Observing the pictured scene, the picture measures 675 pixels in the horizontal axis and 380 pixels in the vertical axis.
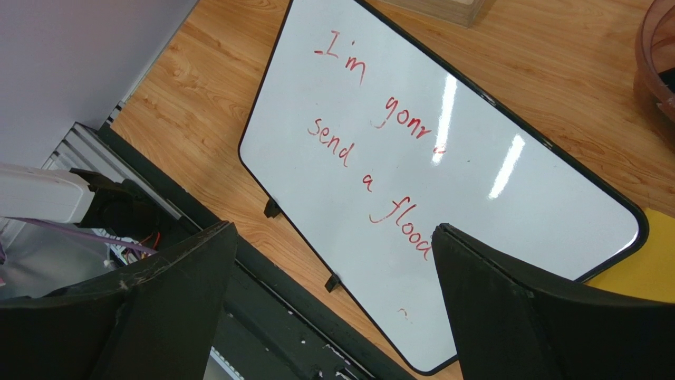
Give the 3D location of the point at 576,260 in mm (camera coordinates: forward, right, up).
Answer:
(275, 199, -59)

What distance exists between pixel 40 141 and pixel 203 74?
0.366 metres

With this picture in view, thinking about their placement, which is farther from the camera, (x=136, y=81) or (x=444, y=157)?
(x=136, y=81)

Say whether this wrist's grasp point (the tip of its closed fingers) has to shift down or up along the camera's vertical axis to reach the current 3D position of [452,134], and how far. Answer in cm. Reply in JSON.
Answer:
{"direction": "up", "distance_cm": 6.8}

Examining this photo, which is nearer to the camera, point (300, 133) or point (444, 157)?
point (444, 157)

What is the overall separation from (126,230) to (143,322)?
51.7 cm

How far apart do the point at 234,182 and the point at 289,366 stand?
29.9 cm

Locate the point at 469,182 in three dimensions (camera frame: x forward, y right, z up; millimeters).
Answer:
(320, 128, 6)

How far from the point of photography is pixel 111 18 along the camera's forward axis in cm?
65.6

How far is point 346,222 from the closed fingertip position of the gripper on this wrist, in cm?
28.3

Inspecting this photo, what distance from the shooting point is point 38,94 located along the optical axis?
0.631 metres

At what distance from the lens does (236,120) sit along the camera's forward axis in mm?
604

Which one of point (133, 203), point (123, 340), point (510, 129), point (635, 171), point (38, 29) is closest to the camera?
point (123, 340)

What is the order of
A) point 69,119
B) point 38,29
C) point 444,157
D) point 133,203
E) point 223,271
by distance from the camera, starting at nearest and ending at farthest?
point 223,271 → point 444,157 → point 133,203 → point 38,29 → point 69,119

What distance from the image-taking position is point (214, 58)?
65.2 centimetres

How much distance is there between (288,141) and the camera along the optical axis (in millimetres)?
466

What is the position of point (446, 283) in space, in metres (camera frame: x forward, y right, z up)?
(0.129, 0.043, -0.036)

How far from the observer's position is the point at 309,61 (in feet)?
1.343

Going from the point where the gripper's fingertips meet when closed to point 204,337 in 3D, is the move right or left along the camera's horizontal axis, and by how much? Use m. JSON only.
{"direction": "left", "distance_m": 0.043}

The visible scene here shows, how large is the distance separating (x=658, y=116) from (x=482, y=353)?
0.515 metres

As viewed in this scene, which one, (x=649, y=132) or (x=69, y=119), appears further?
(x=69, y=119)

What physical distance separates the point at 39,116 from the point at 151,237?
0.353 meters

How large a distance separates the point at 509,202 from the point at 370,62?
195 mm

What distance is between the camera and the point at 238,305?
52.2 cm

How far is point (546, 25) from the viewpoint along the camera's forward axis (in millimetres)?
493

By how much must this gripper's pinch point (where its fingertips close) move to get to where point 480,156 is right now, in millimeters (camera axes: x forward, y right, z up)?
(158, 134, 46)

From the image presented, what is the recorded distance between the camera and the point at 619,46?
459 mm
